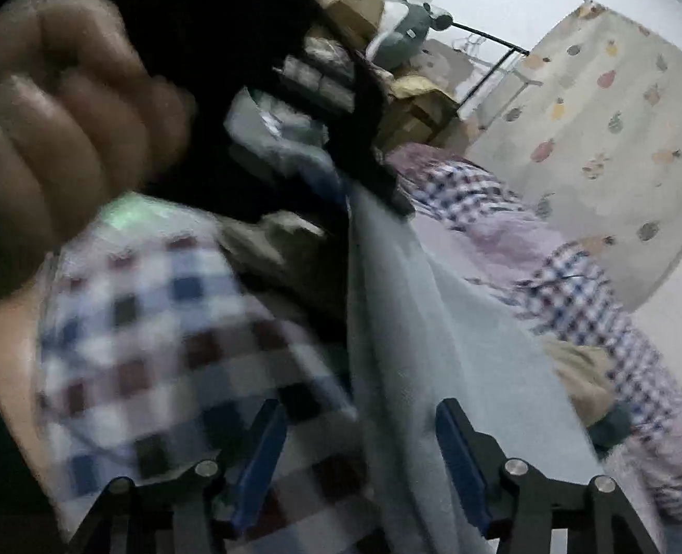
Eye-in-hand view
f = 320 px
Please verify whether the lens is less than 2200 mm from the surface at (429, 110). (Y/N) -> Y
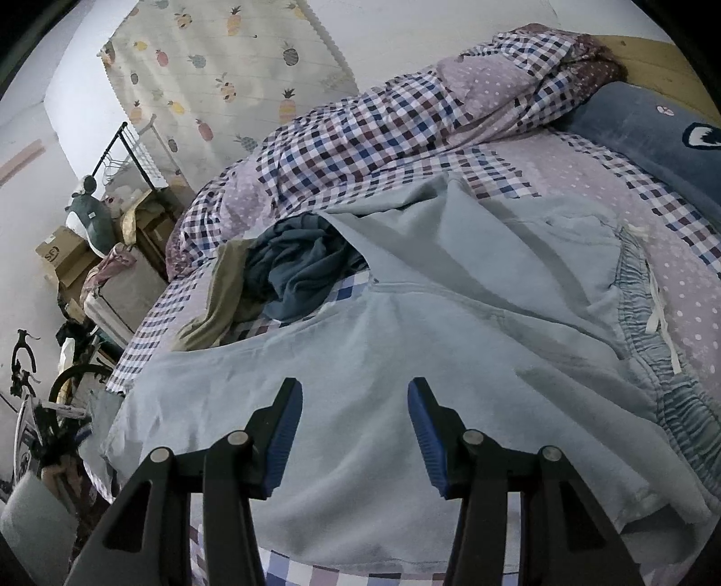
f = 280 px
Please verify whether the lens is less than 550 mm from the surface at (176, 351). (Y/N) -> Y
